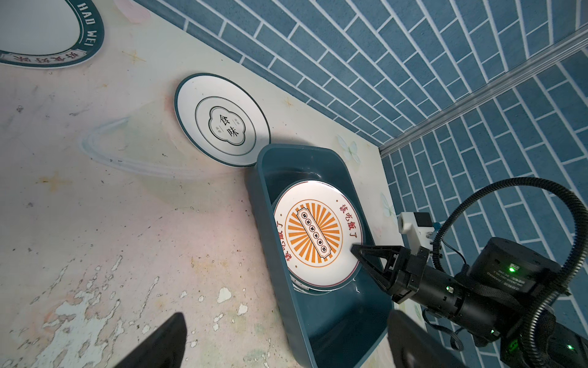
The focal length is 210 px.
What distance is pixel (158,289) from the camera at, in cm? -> 25.3
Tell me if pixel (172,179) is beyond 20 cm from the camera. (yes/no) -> Yes
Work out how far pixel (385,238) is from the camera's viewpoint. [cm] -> 63.1
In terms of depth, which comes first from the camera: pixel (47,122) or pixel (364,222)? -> pixel (47,122)
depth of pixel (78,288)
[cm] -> 21.3
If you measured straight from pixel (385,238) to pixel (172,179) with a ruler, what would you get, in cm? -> 59.1
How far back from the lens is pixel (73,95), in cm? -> 26.2
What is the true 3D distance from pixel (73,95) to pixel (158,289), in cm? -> 25.5
